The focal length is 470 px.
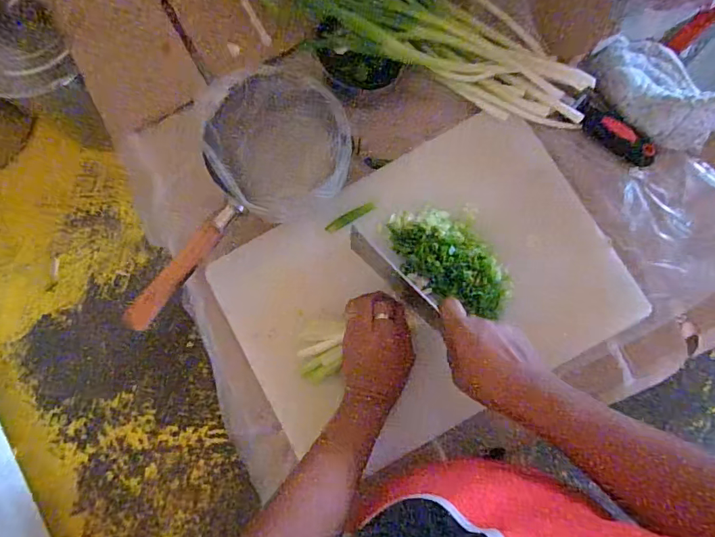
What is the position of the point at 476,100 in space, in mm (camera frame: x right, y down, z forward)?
(147, -210, 591)

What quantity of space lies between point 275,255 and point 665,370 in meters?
0.49

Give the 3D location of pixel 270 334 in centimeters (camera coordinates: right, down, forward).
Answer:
(-10.4, 7.9, 55.9)

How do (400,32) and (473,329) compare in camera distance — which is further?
(400,32)

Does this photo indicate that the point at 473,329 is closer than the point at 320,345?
Yes

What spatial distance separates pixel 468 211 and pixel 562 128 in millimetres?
153

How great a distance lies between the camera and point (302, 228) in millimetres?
558

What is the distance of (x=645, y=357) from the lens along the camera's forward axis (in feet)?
1.88

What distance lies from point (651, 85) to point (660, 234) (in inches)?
7.07

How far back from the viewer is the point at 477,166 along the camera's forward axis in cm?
58.6

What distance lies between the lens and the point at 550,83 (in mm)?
580

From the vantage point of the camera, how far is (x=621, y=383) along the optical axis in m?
0.57

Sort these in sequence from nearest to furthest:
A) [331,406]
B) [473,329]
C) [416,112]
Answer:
[473,329] < [331,406] < [416,112]

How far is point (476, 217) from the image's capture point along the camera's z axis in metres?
0.58

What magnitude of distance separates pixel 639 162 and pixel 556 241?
0.14 metres

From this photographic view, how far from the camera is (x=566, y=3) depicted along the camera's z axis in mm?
553

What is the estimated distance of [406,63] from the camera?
23.31 inches

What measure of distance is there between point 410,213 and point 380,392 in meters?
0.21

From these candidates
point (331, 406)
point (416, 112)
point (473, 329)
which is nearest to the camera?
point (473, 329)

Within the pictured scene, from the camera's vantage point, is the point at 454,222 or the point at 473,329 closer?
the point at 473,329

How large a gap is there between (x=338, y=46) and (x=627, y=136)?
0.36 metres

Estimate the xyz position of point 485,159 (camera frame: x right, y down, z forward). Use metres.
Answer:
(0.156, -0.134, 0.585)

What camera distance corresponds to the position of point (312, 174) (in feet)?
1.83
